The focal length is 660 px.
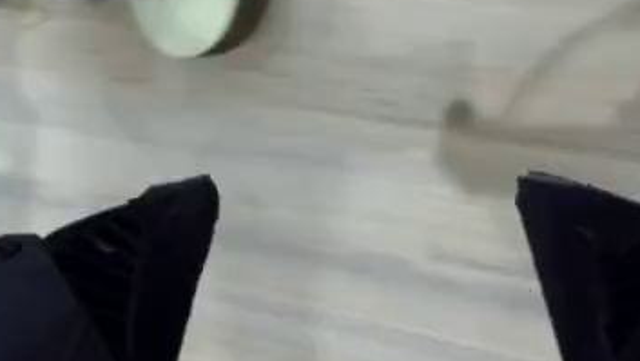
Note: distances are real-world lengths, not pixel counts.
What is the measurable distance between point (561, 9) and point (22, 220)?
460 mm

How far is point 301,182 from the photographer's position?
1.586ft

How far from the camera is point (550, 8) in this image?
1.329 feet

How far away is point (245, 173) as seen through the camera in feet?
1.632

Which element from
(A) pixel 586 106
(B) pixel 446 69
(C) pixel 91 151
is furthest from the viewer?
(C) pixel 91 151

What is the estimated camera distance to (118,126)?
52.9cm

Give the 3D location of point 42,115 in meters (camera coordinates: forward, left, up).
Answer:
(0.552, 0.224, 0.054)

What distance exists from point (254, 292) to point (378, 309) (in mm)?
97

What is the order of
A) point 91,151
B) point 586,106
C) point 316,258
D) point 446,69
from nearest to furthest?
1. point 586,106
2. point 446,69
3. point 316,258
4. point 91,151

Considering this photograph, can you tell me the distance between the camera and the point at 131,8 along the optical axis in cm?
50.6

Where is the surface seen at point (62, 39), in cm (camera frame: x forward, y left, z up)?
(53.3, 20.2, 11.2)

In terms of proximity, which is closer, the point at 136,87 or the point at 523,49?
the point at 523,49

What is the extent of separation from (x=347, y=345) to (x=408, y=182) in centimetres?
13.2

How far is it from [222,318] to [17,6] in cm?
29.8

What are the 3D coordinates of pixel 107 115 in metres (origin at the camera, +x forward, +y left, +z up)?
(0.530, 0.166, 0.052)

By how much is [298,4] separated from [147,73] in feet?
0.436

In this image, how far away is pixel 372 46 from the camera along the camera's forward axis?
1.470 ft

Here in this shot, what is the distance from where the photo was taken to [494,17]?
41.7 centimetres

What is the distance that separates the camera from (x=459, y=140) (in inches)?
17.26

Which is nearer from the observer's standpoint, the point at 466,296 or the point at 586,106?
the point at 586,106

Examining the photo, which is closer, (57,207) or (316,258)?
(316,258)

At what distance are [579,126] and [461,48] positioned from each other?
9.1 centimetres

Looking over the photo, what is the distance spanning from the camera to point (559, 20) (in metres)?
0.404
